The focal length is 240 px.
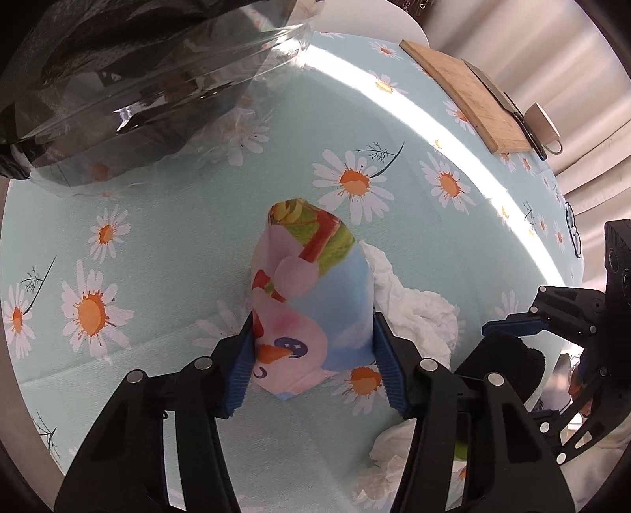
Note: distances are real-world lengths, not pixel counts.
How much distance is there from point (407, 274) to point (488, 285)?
0.325 feet

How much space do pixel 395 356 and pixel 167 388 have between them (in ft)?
0.27

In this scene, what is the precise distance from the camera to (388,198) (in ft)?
0.56

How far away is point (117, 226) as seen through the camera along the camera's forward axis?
117 mm

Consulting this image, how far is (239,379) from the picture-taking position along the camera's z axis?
0.259 feet

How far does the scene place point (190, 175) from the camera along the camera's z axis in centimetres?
13.9

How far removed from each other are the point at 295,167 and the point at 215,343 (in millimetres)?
123

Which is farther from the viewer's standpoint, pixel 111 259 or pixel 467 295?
pixel 467 295

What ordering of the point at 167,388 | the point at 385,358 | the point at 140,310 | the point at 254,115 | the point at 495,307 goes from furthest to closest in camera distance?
the point at 495,307, the point at 254,115, the point at 140,310, the point at 385,358, the point at 167,388

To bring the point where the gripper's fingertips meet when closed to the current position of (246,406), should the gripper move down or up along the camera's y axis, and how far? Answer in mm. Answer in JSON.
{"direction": "down", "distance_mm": 48}

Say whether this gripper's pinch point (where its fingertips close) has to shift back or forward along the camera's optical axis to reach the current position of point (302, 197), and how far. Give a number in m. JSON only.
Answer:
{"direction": "forward", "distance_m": 0.024}

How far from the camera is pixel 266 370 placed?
0.10 metres

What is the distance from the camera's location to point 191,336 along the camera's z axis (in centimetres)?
11.6

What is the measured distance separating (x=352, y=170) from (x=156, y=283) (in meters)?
0.15

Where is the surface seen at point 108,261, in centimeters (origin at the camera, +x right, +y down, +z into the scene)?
(-12.8, 0.3, 11.1)

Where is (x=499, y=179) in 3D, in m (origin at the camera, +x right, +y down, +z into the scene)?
(0.241, -0.100, 0.237)

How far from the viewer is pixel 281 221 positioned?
0.08m

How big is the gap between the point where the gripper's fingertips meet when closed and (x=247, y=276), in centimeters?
4.4

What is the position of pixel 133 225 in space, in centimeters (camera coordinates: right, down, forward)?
(-11.4, -1.9, 12.1)

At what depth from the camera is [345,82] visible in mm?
204

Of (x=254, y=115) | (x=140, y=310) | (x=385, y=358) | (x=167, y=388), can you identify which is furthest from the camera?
(x=254, y=115)

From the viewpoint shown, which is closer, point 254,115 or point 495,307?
point 254,115

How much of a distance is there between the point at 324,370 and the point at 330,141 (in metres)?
0.16

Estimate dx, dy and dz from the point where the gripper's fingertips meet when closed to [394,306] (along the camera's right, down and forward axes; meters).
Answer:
(0.047, -0.006, 0.005)

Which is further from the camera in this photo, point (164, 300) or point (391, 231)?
point (391, 231)

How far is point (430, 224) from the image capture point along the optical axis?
0.582 ft

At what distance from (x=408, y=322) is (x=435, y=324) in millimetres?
31
